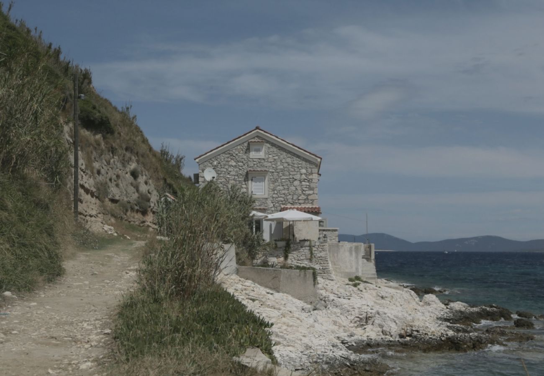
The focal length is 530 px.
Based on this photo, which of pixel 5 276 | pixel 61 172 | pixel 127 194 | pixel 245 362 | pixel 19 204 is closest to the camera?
pixel 245 362

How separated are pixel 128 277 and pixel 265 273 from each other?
528 centimetres

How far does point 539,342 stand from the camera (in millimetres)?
20016

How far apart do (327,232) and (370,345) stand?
10393 mm

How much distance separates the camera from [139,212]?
92.7ft

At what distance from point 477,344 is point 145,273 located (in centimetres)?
1225

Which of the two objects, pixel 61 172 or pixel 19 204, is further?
pixel 61 172

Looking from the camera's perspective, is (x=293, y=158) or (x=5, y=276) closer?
(x=5, y=276)

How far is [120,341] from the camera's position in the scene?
7.80 metres

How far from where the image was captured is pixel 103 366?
7234 mm

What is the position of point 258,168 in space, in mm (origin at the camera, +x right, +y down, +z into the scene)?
(-737, -1111, 29859)

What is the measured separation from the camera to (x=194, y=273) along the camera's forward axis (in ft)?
34.1

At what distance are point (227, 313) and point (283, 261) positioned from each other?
13382mm

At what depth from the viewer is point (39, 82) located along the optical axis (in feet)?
55.5

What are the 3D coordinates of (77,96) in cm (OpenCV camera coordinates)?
(-859, -404, 2362)

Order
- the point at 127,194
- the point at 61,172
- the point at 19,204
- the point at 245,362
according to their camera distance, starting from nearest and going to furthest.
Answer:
the point at 245,362 → the point at 19,204 → the point at 61,172 → the point at 127,194

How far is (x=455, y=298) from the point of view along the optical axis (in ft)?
116

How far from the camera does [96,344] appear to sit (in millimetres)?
8258

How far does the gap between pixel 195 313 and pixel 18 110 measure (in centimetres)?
958

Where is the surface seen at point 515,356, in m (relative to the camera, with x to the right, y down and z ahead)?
(7.79, 5.39, 17.09)

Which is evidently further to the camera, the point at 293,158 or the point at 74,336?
the point at 293,158

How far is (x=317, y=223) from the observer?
24703mm

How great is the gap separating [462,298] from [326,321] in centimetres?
2045
